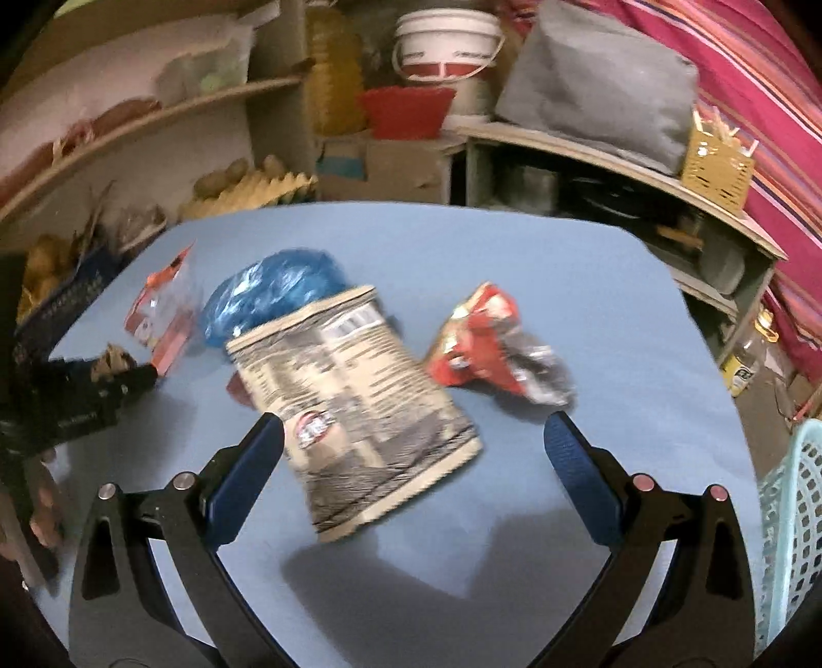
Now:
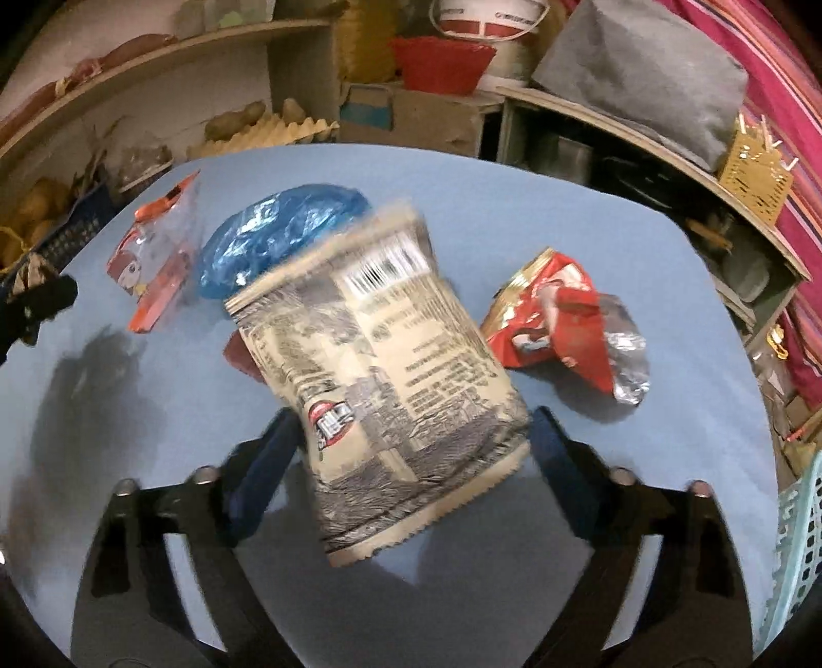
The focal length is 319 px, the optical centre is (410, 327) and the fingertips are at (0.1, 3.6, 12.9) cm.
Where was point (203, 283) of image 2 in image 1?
[207, 335]
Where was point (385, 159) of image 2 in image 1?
[352, 217]
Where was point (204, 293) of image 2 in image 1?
[208, 343]
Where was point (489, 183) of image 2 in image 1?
[445, 226]
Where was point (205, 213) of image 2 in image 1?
[203, 277]
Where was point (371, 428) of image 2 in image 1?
[348, 426]
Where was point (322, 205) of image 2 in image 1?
[295, 269]
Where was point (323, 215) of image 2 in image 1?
[296, 277]
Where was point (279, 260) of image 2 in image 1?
[265, 316]
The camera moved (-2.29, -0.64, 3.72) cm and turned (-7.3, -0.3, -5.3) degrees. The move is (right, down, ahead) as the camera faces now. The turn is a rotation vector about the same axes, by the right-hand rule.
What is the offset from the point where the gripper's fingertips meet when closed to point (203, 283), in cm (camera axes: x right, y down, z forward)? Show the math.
In image 1: (207, 335)
Lens distortion: too large to triangulate
Estimated depth ≈ 14.2 cm
Right of the camera ≈ -11.0 cm
Down from the camera ≈ -2.3 cm
Offset = (right, down, depth) − fingertips = (-11.0, -2.3, 14.2) − (0.1, 3.6, 12.9) = (-11.1, -5.9, 1.3) cm
Would closing now pinch that exact spot? no
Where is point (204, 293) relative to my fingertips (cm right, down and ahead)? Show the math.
In image 1: (208, 343)
Lens distortion: too large to triangulate
Estimated depth ≈ 14.5 cm
Right of the camera ≈ -11.1 cm
Down from the camera ≈ -1.8 cm
Offset = (right, down, depth) − fingertips = (-11.1, -1.8, 14.5) − (0.1, 3.6, 12.9) = (-11.2, -5.4, 1.6) cm
Would closing now pinch that exact spot? no
